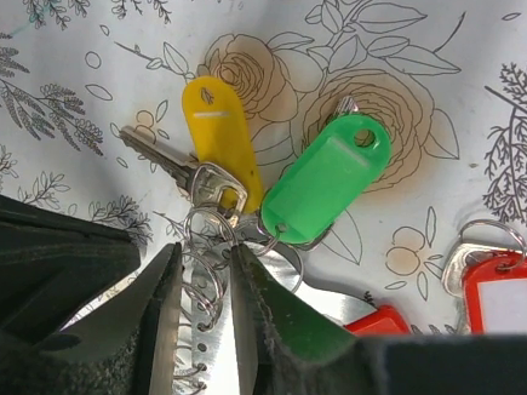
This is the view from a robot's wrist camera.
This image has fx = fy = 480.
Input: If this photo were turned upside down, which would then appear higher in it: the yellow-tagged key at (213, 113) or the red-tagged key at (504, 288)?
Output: the red-tagged key
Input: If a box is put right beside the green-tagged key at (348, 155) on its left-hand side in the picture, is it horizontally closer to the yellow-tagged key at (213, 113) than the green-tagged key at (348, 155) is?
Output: yes
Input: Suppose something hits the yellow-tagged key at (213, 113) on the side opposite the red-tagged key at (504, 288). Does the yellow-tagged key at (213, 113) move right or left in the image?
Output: right
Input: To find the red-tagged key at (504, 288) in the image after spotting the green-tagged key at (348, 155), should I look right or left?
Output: right
